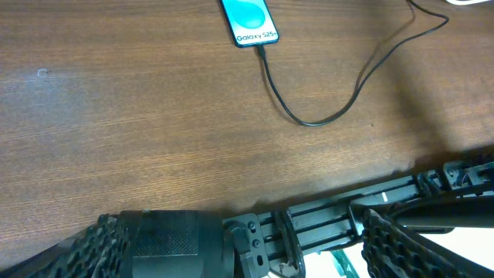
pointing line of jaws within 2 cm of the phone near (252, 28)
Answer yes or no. no
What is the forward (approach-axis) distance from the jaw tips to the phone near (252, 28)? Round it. 0.37 m
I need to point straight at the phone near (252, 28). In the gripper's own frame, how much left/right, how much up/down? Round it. right by 0.01 m, up by 0.06 m
